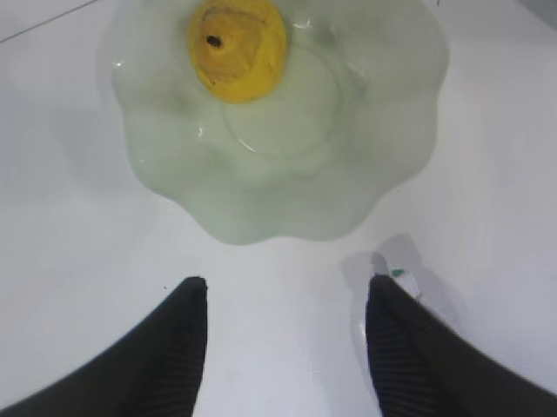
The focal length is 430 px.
Guess how far the spot at 490,281 is from the lens. Tell me briefly.
=> Looks like 33 centimetres.
what depth is the plate at pixel 287,174 at
Tell me briefly.
=> Maybe 33 centimetres.
farther from camera: the spot at 257,290 or the spot at 136,140? Tell me briefly.
=> It would be the spot at 257,290.
Let me check the distance from the plate at pixel 287,174 to the spot at 257,290. Tell me briefly.
=> Somewhere around 9 centimetres.
is the spot at 546,29 further away than 25 centimetres from cam
(yes/no)
=> yes
What is the depth value of the spot at 540,197? Tell me briefly.
=> Maybe 32 centimetres.
Guess how far the spot at 246,93 is from the lens. Tell me briefly.
=> Roughly 29 centimetres.
